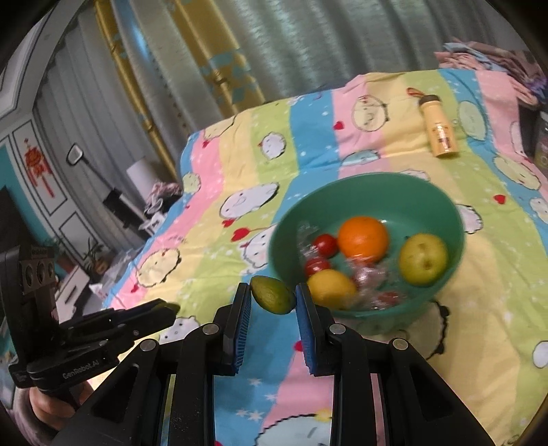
In this image, the depth of point (x=279, y=201) is roughly 46.0 cm.
Measured in 3D, the distance from point (x=295, y=279) to point (x=279, y=201) is 26.0 cm.
Point (x=166, y=311) and point (x=184, y=141) sit about 113.1 cm from each other.
Point (x=374, y=355) appears at a camera distance of 6.4 cm.
Point (x=268, y=131) is at a depth of 54.2 cm.
The estimated depth of point (x=248, y=234) from the camera is 40.6 cm.
